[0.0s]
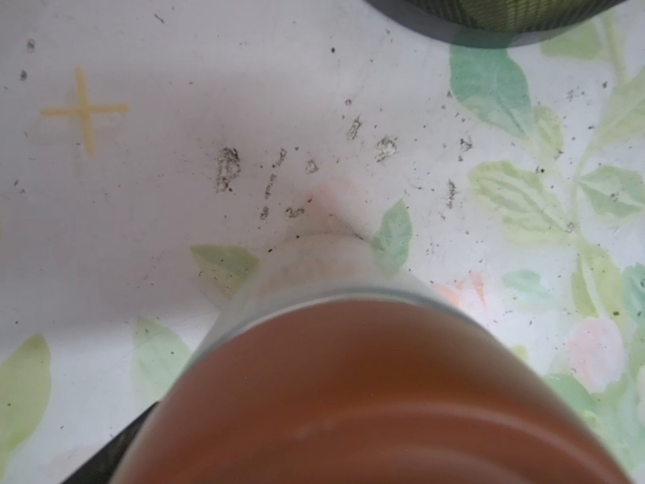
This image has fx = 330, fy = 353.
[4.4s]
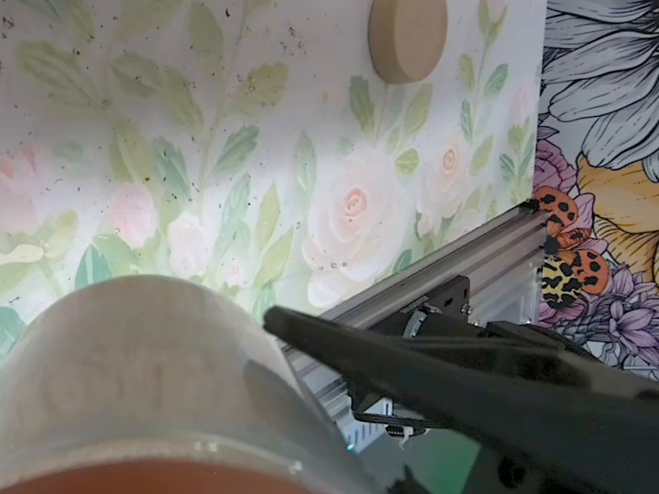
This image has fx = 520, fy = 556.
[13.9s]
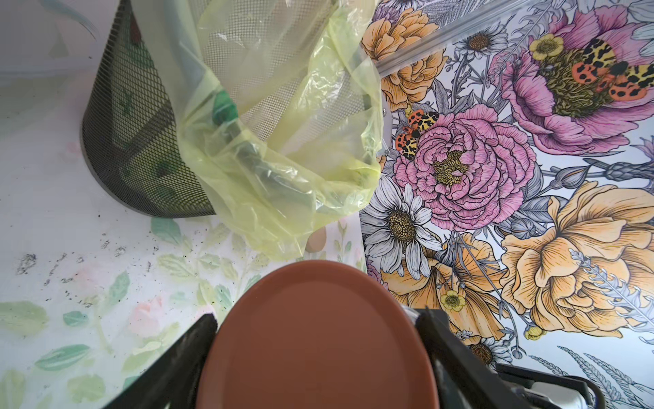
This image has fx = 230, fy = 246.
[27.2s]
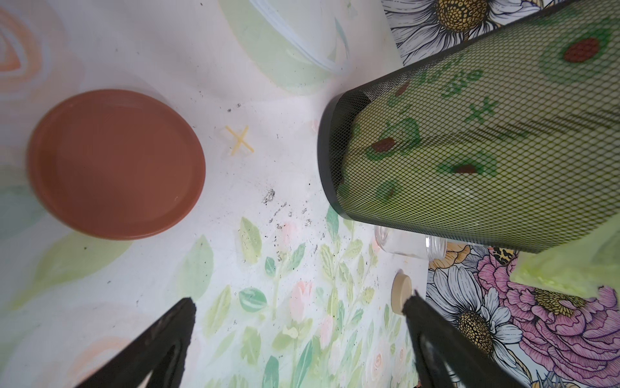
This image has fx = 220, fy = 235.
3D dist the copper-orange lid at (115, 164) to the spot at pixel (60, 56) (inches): 2.3
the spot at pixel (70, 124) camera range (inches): 4.1
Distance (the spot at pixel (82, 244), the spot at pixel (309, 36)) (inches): 11.3
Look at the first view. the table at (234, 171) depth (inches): 5.6
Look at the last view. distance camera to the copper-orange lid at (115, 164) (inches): 4.6
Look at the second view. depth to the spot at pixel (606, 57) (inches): 28.4
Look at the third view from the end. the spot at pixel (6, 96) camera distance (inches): 8.8
